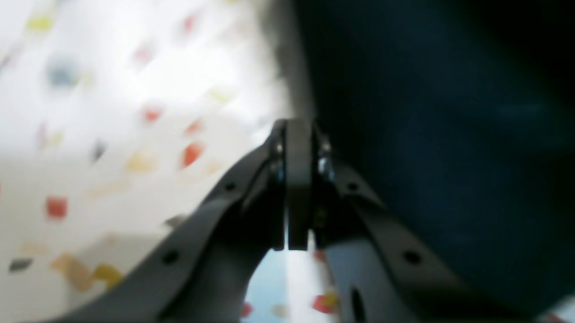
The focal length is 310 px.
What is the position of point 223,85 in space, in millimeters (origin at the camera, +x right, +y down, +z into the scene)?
(-30, -35, 142)

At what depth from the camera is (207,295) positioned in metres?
0.07

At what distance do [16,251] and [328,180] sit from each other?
0.13 meters

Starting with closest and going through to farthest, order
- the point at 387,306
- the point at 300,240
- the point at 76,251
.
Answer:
1. the point at 387,306
2. the point at 300,240
3. the point at 76,251

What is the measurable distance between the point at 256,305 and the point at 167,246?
91 mm

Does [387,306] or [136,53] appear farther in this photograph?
[136,53]

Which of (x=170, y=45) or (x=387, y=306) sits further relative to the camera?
(x=170, y=45)

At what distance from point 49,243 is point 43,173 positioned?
2.9 cm

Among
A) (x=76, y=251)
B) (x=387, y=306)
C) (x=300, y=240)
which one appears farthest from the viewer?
(x=76, y=251)

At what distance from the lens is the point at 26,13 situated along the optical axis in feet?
0.41

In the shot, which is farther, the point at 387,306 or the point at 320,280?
the point at 320,280

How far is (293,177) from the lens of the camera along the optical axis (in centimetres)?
9.4

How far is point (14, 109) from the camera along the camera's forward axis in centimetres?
12.4

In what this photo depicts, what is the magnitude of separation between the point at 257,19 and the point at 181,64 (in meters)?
0.04

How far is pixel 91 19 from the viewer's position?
130 mm

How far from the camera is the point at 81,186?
0.426ft

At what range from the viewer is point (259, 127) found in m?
0.14

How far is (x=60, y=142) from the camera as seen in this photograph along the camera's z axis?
0.420ft

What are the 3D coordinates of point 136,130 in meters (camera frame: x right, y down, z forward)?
(-0.066, -0.014, 0.134)

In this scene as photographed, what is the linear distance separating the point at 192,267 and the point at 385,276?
0.04m

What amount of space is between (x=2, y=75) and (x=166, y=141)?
0.222 ft

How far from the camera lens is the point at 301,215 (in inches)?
3.77

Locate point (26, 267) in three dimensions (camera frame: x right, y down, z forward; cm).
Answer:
(-10.6, 4.3, 12.6)
